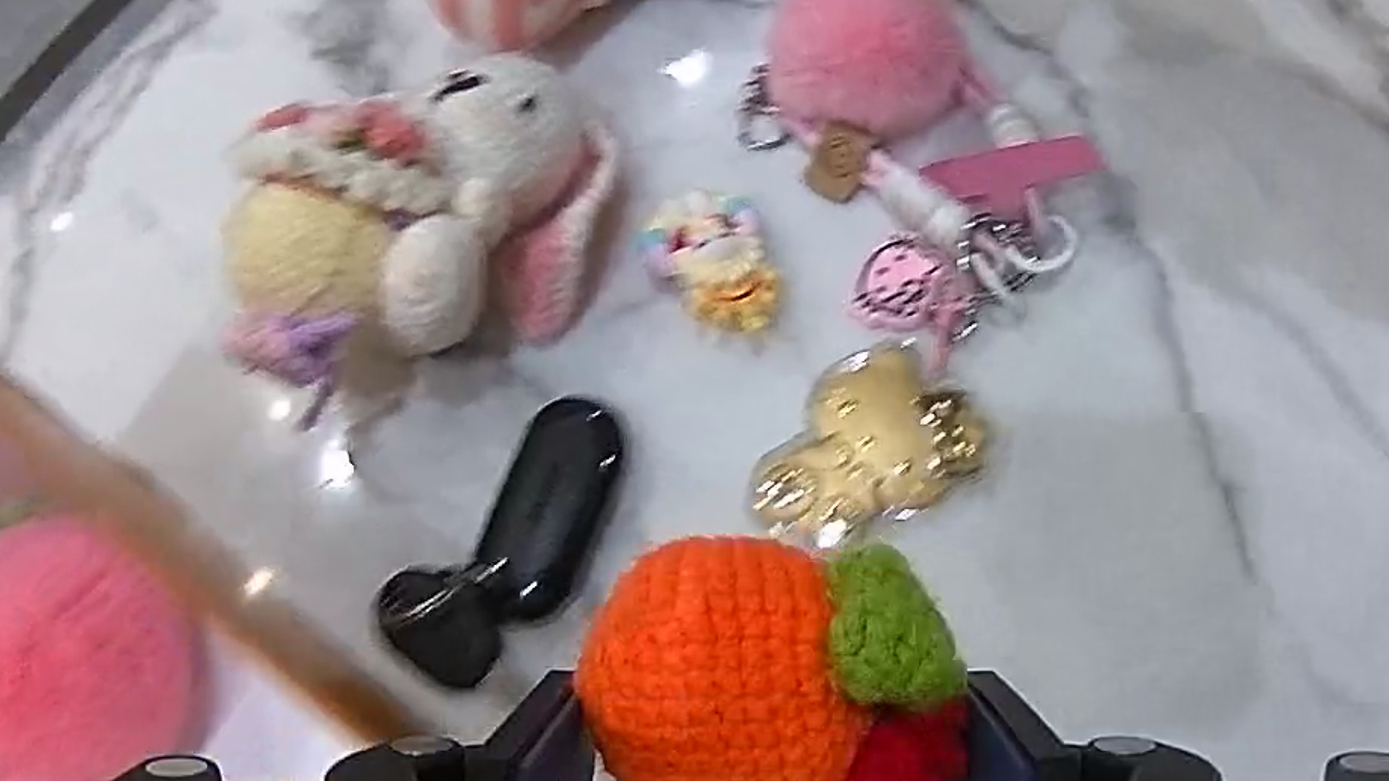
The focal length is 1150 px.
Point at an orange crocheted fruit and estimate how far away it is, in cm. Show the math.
Pixel: (718, 719)
Edges: (591, 735), (827, 655)
Size in pixels = √((827 − 591)² + (735 − 655)²) = 249 px
Physical size ≈ 2.9 cm
Distance from the camera = focal length × physical size ÷ size in pixels = 1150 × 2.9 ÷ 249 = 13.4 cm
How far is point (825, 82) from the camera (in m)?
0.34
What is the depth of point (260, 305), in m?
0.30
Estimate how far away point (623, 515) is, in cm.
30.5
